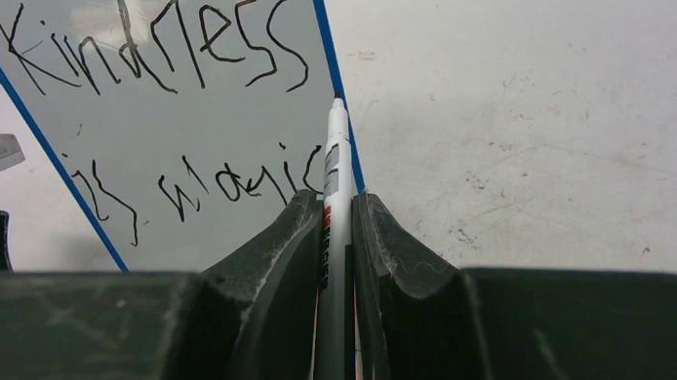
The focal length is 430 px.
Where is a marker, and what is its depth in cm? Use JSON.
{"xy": [335, 303], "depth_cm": 10.5}
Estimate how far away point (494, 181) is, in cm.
38.4
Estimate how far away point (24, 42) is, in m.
0.252
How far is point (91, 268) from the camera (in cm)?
40.6
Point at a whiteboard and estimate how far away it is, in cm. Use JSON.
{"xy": [145, 21], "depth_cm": 24.5}
